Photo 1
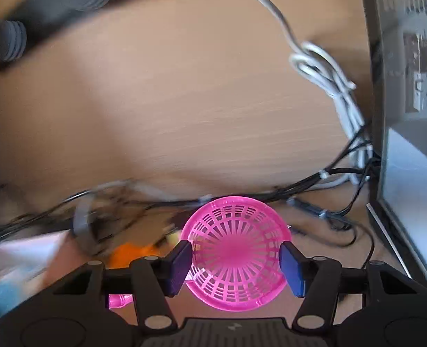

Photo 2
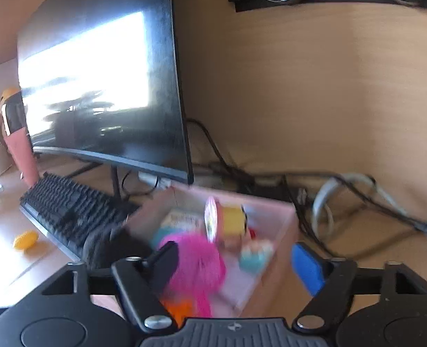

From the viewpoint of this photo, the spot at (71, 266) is 8.0 cm away.
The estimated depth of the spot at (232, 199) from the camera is 32.9 cm.
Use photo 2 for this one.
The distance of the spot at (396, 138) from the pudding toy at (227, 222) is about 23.7 cm.
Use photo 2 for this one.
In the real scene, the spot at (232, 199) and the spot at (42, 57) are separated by 58.9 cm, point to point.
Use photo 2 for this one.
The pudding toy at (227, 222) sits 29.3 cm from the camera.
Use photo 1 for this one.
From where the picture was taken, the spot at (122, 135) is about 32.9 cm away.
